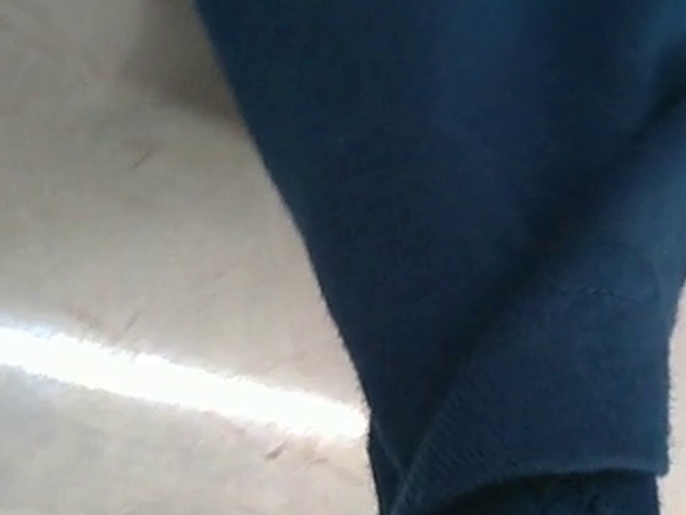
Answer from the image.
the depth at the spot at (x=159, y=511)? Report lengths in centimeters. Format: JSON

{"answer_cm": 15.9}

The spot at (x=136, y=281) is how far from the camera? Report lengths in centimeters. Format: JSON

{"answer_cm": 14.2}

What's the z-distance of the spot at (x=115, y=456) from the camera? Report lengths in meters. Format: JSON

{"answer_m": 0.151}

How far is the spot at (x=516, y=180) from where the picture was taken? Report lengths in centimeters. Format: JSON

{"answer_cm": 13.4}

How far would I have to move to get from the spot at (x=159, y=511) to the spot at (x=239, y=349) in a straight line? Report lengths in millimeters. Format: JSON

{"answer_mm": 36}

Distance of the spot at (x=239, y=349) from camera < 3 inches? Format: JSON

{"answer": false}

